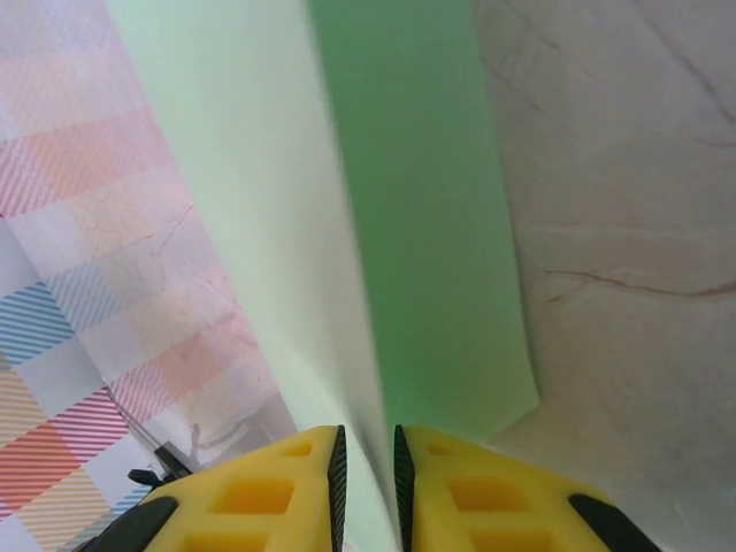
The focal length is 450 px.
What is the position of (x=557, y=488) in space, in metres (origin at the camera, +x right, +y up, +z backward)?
(0.028, -0.030, -0.064)

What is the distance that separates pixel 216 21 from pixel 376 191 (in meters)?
0.050

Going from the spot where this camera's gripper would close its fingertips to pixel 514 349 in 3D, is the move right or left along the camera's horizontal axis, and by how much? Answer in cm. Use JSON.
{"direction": "right", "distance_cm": 2.5}

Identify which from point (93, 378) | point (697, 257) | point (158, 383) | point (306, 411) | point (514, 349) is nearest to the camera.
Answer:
point (697, 257)

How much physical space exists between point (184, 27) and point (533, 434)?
0.113m

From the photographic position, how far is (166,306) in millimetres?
218

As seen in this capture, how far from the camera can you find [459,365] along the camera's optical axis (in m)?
0.088

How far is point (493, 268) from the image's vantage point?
74 mm

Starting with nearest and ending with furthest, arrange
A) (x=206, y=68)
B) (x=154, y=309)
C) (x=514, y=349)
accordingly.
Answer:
(x=514, y=349) < (x=206, y=68) < (x=154, y=309)

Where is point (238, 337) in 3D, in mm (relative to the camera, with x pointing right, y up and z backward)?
(-46, -22, -169)

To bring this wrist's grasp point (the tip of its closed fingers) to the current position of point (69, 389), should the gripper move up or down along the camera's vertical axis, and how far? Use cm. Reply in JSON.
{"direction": "down", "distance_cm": 12.2}

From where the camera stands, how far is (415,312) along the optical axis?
0.088m

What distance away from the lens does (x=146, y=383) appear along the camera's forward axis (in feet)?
1.219

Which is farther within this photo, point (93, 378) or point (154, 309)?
point (93, 378)

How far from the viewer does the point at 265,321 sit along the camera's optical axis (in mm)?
146

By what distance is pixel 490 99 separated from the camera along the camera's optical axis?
6.0cm

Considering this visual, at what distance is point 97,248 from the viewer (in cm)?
26.3

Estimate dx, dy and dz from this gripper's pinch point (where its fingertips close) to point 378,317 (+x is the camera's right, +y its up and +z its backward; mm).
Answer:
(2, 26, -4)

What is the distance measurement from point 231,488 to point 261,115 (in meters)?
0.072

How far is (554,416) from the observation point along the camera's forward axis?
0.079m

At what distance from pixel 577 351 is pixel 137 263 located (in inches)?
8.14

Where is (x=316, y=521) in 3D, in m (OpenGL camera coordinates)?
(-0.006, -0.032, -0.059)

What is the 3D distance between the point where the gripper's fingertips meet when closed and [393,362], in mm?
18

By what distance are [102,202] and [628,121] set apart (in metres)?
0.221

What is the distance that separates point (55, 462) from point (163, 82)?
0.699 meters

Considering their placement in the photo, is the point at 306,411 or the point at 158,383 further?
the point at 158,383

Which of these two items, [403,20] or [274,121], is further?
[274,121]
